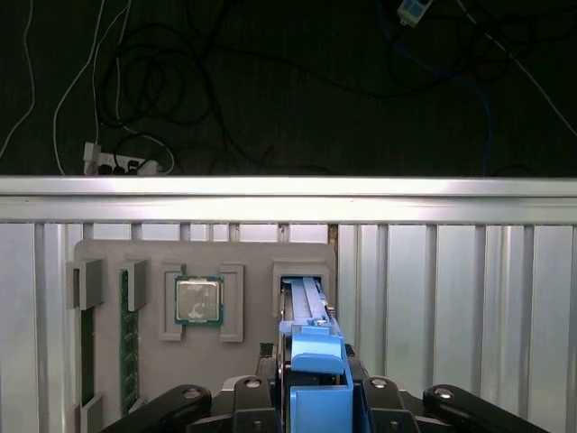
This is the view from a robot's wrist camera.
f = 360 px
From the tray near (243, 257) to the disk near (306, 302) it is ten centimetres.
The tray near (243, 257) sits twenty-eight centimetres from the camera.
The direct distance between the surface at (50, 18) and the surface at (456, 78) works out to one hundred twenty-nine centimetres.
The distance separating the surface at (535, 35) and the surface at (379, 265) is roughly one hundred twenty-three centimetres.
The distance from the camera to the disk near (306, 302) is nineteen centimetres.
